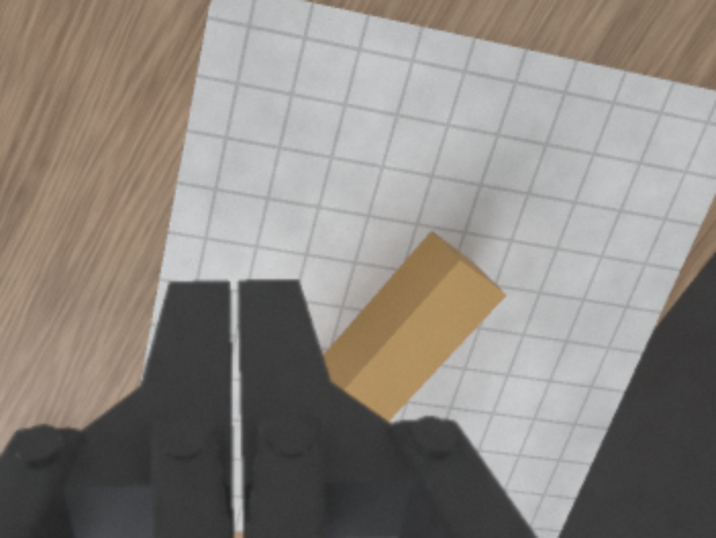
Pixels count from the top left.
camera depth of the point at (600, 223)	44.7cm
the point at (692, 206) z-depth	45.8cm
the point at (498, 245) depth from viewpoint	43.6cm
